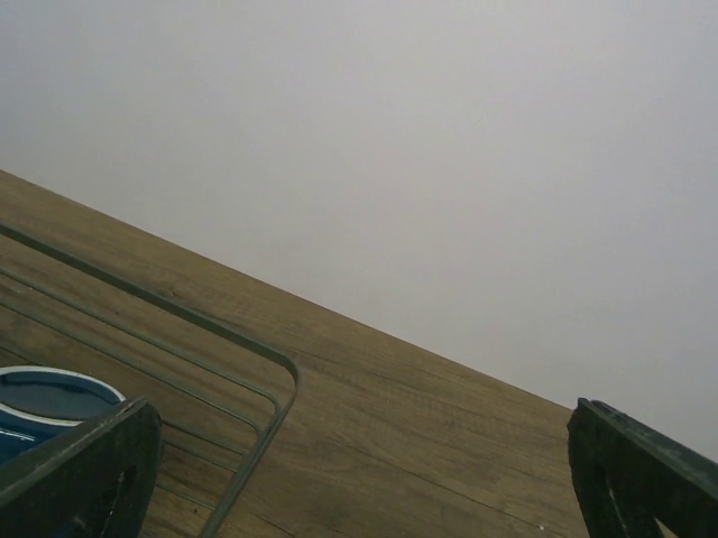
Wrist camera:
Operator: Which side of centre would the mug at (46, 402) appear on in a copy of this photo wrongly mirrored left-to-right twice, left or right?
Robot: Left.
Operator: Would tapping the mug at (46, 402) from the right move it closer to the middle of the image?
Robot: No.
